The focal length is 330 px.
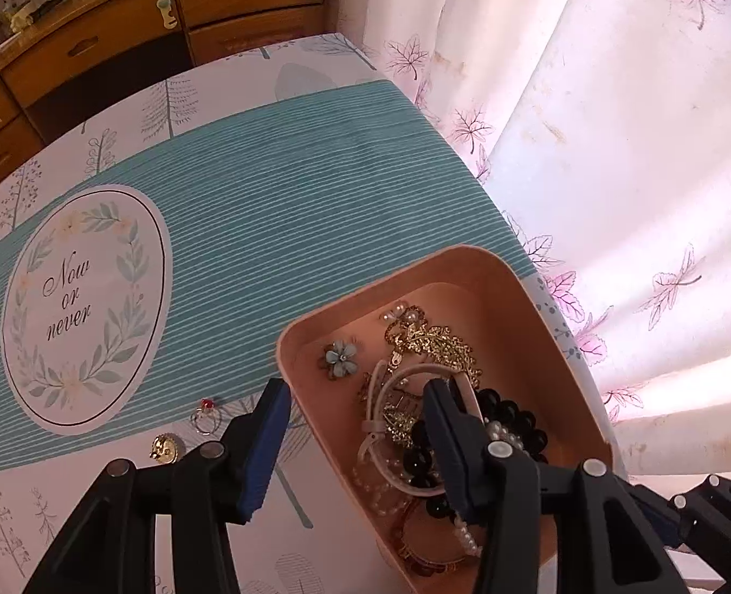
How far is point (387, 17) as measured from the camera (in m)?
0.404

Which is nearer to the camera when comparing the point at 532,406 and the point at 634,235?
the point at 532,406

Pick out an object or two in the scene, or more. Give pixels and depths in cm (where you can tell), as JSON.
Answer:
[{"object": "peach plastic tray", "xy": [556, 345], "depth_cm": 15.5}, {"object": "gold button earring", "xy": [165, 448], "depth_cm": 15.7}, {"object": "red-stone ring", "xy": [205, 413]}, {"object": "gold leaf brooch", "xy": [437, 342], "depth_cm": 19.2}, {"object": "tablecloth", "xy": [258, 199], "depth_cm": 22.0}, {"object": "blue flower brooch", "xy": [338, 360], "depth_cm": 17.3}]

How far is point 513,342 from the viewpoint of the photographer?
187 mm

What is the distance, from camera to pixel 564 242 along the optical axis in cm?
32.2

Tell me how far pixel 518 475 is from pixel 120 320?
0.234 m

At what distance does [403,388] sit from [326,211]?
0.127m

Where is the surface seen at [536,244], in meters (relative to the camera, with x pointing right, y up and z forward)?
(0.202, 0.062, 0.354)

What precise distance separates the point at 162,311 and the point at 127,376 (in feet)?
0.165

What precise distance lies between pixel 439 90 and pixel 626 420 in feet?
1.515

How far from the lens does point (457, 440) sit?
0.269 feet

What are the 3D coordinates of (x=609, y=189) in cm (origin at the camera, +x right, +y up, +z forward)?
(22.4, 9.7, 23.2)

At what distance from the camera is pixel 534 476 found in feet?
0.204

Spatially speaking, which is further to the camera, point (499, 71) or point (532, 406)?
point (499, 71)

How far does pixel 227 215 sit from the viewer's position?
0.214 m

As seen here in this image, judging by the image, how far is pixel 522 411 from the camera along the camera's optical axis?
0.177m

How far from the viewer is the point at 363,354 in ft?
0.620

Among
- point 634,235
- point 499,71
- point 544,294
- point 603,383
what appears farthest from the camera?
point 499,71
